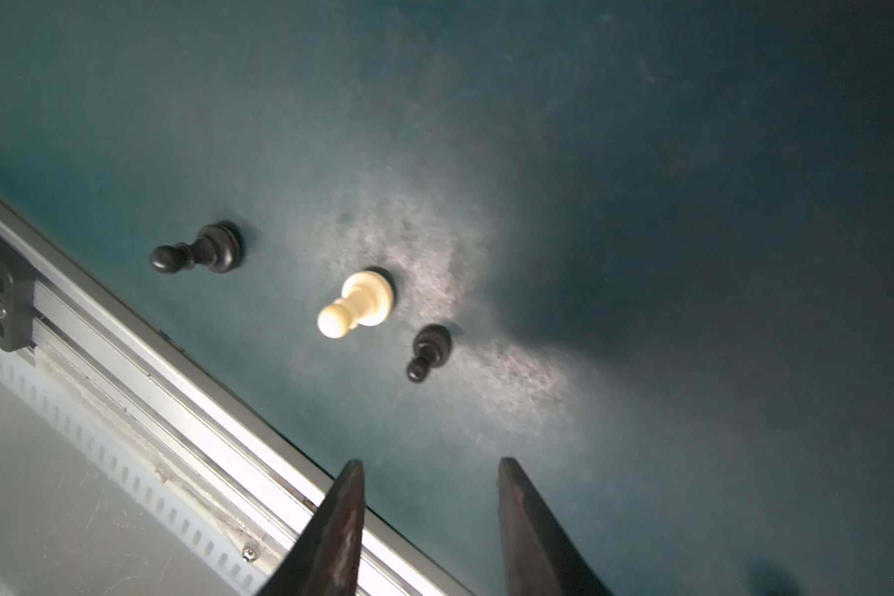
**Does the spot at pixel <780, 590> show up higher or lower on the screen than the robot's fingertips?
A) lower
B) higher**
A

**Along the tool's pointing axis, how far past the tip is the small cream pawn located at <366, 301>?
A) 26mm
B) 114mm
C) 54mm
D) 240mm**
C

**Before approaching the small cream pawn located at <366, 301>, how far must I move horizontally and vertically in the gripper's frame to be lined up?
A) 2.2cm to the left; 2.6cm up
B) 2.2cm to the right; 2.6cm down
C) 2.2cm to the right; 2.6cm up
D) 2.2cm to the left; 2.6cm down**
A

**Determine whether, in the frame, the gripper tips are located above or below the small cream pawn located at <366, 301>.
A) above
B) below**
B

